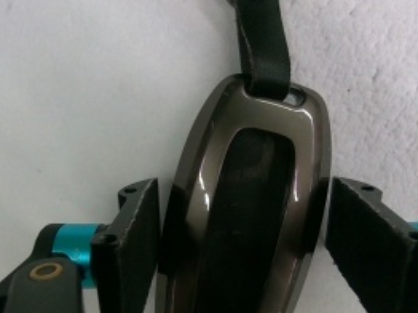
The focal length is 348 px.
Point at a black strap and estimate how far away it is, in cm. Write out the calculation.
Location: (262, 44)
Edge pixels: (242, 52), (286, 45)
Span in pixels = sqrt((286 - 242)^2 + (52 - 45)^2) = 45 px
True span: about 1.0 cm
Distance from the camera = focal length * true span / span in pixels = 348 * 1.0 / 45 = 7.7 cm
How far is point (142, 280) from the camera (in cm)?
7.7
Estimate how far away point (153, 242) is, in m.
0.086
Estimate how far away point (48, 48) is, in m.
0.106
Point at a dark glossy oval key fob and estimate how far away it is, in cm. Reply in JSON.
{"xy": [241, 232], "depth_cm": 8.2}
